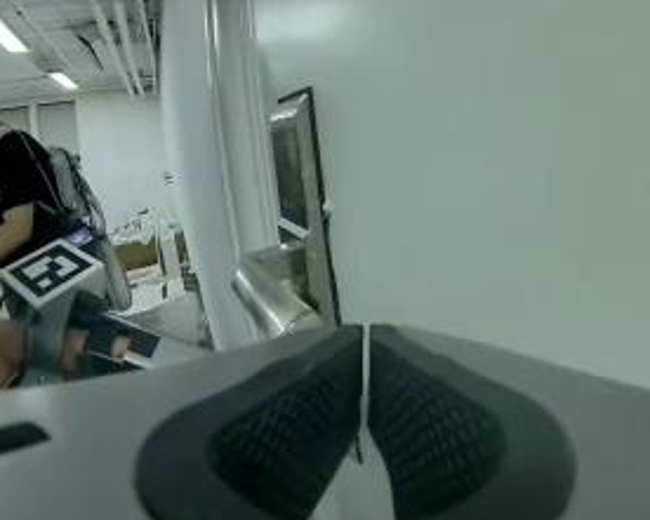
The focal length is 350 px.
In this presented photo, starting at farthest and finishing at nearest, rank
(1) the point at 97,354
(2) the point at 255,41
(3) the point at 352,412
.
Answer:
1. (2) the point at 255,41
2. (1) the point at 97,354
3. (3) the point at 352,412

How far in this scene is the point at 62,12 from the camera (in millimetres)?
2264

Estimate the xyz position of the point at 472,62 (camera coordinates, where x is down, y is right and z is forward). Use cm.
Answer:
(-6.7, 5.1, 10.2)

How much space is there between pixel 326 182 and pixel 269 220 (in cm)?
15.5

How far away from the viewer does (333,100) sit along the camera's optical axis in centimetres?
20.0

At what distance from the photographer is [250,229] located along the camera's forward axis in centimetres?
42.0

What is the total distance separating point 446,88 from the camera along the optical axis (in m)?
0.118

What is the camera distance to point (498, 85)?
97mm

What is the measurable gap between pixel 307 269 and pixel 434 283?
0.413 ft

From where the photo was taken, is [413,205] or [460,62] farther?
[413,205]

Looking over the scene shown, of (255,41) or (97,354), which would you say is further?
(255,41)

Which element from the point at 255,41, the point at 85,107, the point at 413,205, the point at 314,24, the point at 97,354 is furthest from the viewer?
the point at 85,107

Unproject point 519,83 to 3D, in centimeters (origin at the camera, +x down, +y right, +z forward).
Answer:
(-5.2, 6.0, 8.9)

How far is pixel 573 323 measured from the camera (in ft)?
0.328

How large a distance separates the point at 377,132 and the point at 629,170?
0.120m

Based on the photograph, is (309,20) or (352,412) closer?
(352,412)

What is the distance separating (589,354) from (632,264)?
3.5cm

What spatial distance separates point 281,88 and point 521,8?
0.753 ft

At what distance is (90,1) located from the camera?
1791 millimetres

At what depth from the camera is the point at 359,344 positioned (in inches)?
4.32

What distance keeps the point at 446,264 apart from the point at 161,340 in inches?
8.14

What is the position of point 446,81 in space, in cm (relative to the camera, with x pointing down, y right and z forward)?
(-6.6, 4.5, 11.6)

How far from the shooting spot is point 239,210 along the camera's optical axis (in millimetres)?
428
